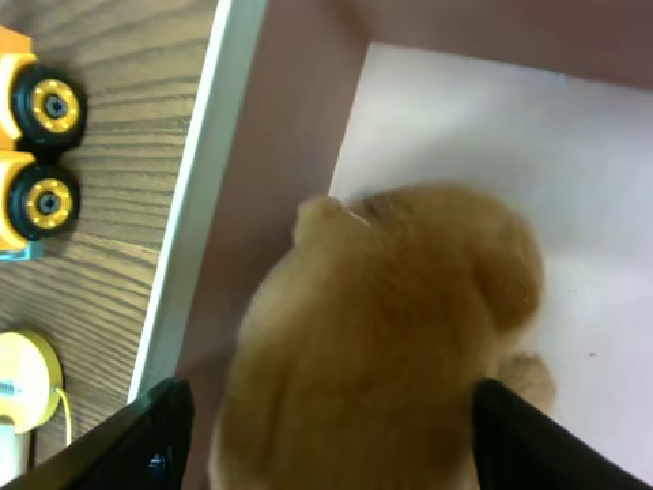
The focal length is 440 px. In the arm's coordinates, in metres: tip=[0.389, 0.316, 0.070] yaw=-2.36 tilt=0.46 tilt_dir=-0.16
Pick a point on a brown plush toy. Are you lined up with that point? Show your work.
Brown plush toy: pixel (396, 327)
Going straight down, the gripper lands at: (322, 405)
Offset right in the picture ≈ 0.015 m
Offset up in the picture ≈ 0.018 m
Picture right, in the arm's axes = (cos(yaw), sin(yaw)) = (cos(-2.36), sin(-2.36)) = (-0.710, -0.704)
Picture up, in the arm's axes = (-sin(yaw), cos(yaw)) = (0.704, -0.710)
Move = offset right × picture right + offset up × picture up = 0.015 × (-0.710, -0.704) + 0.018 × (0.704, -0.710) = (0.002, -0.023) m
Target = tip + move = (0.389, 0.316) + (0.002, -0.023) = (0.391, 0.293) m
Length of the move = √(0.002² + (-0.023)²) = 0.023 m
Lined up (within 0.02 m)? 0.023 ≥ 0.02, so no
